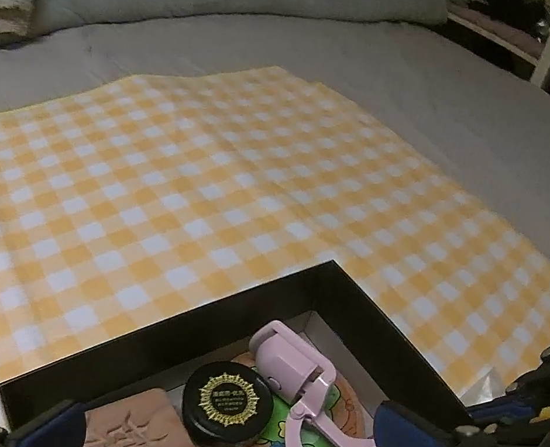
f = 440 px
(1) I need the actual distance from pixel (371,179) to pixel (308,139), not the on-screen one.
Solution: 9.2 centimeters
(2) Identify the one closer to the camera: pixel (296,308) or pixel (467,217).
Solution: pixel (296,308)
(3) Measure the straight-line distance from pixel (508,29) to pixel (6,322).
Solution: 153.9 centimeters
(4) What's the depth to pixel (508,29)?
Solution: 120.7 centimeters
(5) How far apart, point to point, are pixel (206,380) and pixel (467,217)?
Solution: 37.0 centimeters
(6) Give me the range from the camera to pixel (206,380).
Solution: 22.2 centimeters
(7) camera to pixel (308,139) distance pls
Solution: 52.2 centimeters
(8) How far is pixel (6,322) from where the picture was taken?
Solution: 24.5 centimeters
